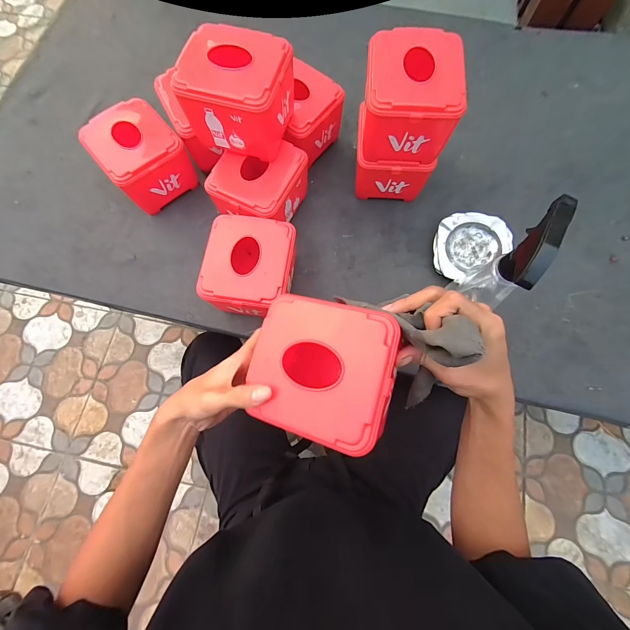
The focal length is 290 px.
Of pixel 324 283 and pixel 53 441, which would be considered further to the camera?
pixel 53 441

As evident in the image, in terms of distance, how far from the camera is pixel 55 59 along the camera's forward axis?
575 mm

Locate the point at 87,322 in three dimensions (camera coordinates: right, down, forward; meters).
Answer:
(-0.682, 0.023, 0.878)

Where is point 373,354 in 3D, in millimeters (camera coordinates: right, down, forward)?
(47, 31, 234)

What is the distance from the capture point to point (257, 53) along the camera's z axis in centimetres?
35.1

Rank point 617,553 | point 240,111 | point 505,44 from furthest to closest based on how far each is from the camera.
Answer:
point 617,553
point 505,44
point 240,111

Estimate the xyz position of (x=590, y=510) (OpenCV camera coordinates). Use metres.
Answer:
(0.700, 0.496, 0.743)

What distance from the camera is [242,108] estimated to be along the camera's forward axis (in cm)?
34.5

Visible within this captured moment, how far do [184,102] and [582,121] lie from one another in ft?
2.26

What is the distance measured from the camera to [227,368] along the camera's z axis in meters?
0.30

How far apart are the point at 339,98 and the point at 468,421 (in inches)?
19.47

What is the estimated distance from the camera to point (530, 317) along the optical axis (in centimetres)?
45.5

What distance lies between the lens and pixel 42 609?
0.796 ft

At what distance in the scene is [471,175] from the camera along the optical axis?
527mm

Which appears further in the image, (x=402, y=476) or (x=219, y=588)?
(x=402, y=476)

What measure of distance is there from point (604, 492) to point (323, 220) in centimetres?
99.2

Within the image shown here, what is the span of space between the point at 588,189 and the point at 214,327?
0.68 meters

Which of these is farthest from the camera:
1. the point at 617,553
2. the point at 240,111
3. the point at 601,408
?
the point at 617,553

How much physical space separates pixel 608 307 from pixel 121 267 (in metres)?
0.78

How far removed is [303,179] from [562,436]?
0.93 m

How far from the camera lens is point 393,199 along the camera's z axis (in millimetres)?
519

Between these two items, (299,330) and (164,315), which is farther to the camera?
(164,315)

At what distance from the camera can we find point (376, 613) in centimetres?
21.4
